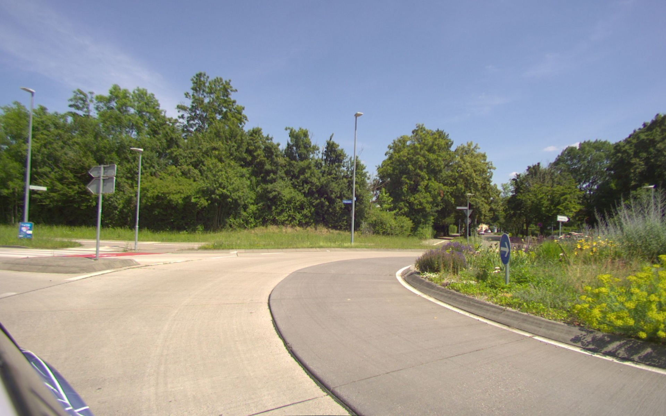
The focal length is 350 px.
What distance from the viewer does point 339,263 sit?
11.9 metres

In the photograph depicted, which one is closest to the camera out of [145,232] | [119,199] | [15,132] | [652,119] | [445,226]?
[145,232]

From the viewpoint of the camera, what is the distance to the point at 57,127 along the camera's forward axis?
32.8 m

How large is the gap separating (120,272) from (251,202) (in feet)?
67.5

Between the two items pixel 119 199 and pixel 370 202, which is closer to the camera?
pixel 119 199

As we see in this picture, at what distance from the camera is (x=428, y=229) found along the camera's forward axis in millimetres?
45202

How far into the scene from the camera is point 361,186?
1369 inches

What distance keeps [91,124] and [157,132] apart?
19.5 ft

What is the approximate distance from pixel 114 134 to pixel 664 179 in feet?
200

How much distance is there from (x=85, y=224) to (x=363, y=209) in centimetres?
2535

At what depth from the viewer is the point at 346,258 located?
1522 centimetres

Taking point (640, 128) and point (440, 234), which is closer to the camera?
point (640, 128)

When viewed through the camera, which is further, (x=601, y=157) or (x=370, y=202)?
(x=601, y=157)

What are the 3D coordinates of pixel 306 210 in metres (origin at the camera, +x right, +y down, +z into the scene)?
(-1.95, 0.30, 32.07)

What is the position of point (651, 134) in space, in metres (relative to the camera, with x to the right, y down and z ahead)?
(41.70, -9.10, 44.63)

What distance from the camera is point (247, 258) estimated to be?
14822 millimetres

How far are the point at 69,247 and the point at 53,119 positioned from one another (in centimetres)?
2472

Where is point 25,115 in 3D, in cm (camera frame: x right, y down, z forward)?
(-2689, -787, 3076)

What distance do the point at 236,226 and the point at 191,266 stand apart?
734 inches

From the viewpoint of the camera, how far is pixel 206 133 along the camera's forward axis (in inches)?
1569

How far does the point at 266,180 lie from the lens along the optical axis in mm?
30736

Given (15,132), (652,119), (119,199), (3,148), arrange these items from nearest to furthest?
(119,199) < (3,148) < (15,132) < (652,119)

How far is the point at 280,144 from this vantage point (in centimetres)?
3367
